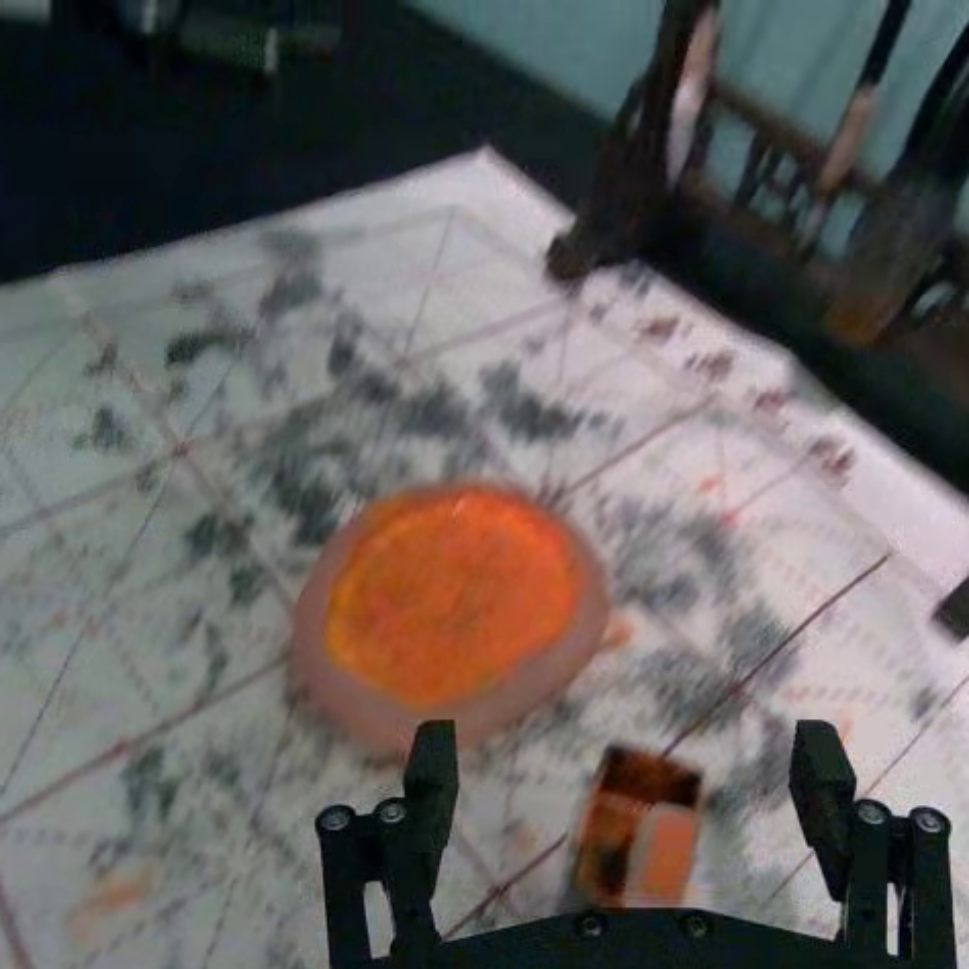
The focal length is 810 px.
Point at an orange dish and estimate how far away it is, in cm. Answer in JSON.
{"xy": [454, 604], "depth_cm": 26.5}
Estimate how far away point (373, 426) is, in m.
0.334
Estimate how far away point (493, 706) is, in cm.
24.1
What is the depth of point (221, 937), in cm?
20.7
